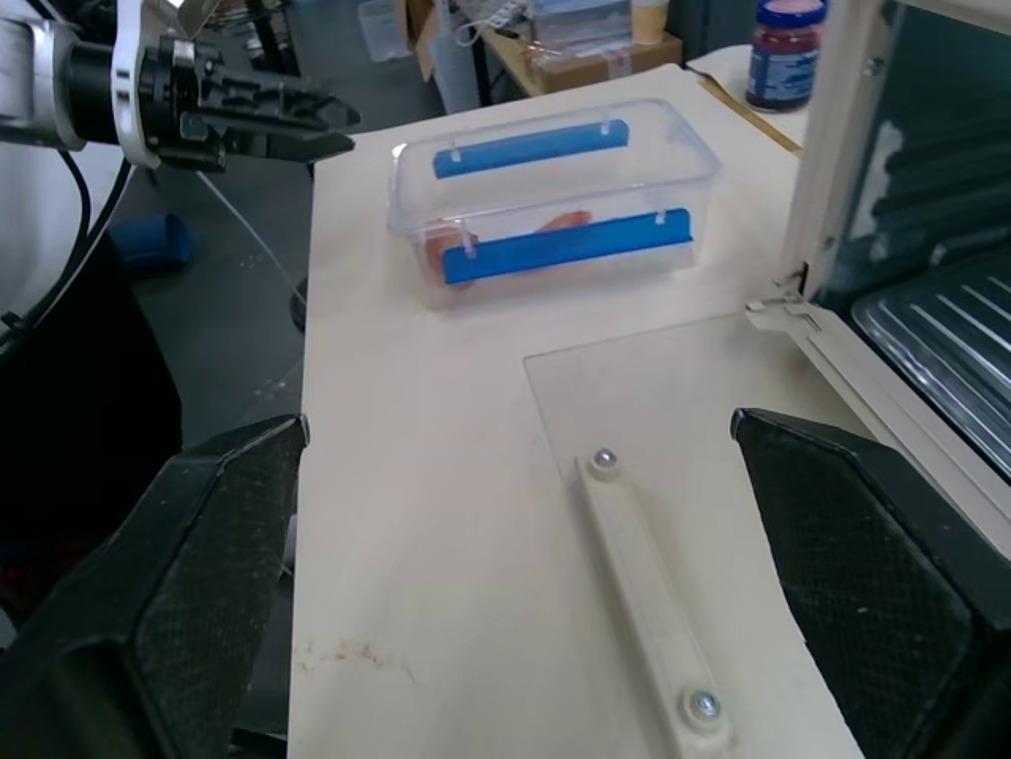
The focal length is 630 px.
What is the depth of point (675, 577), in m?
0.25
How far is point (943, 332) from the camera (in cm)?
28.4
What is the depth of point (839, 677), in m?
0.07
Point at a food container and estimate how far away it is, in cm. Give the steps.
Pixel: (588, 196)
Opposite edges: (393, 230), (712, 177)
Size in pixels = √((712 − 393)² + (230 − 177)²) = 323 px
Actual size ≈ 18.8 cm
Distance = focal length × actual size / size in pixels = 630 × 18.8 / 323 = 36.7 cm
